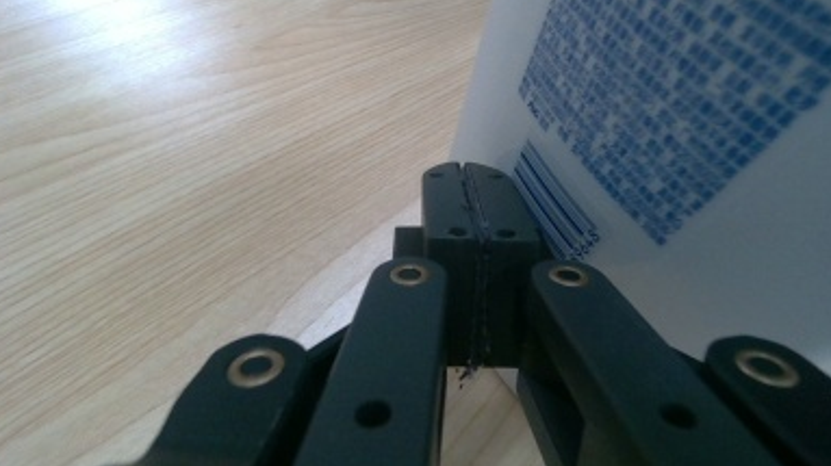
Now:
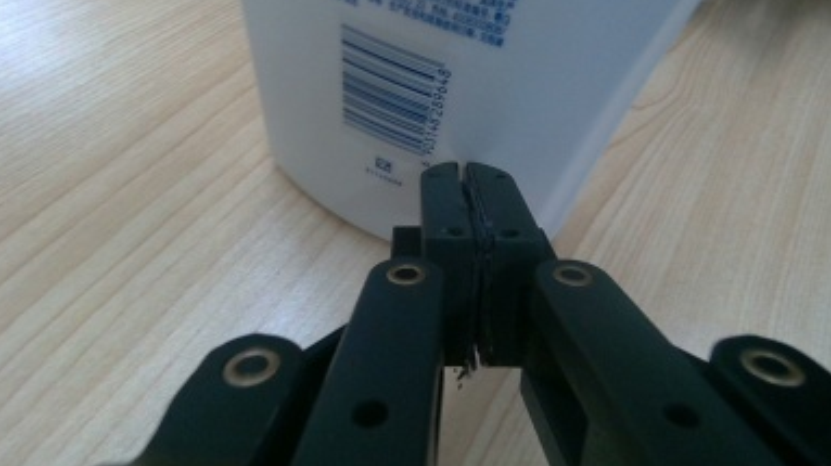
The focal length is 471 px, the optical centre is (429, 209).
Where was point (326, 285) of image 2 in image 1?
hidden
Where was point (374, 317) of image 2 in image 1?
on the gripper
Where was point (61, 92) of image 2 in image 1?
[359, 136]
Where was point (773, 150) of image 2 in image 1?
out of view
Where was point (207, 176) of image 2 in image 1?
hidden
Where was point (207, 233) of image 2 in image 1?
hidden
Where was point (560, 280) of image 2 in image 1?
on the gripper
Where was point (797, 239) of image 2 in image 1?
out of view
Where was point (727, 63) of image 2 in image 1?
out of view
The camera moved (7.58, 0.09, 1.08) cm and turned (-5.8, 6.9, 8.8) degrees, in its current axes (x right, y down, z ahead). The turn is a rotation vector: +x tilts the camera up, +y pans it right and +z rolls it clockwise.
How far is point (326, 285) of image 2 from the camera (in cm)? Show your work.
In image 1: hidden, so can't triangulate
Depth by eye ≈ 14.6 cm
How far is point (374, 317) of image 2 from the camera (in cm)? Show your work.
In image 1: it moves with the camera, so can't triangulate
Depth by eye ≈ 6.8 cm
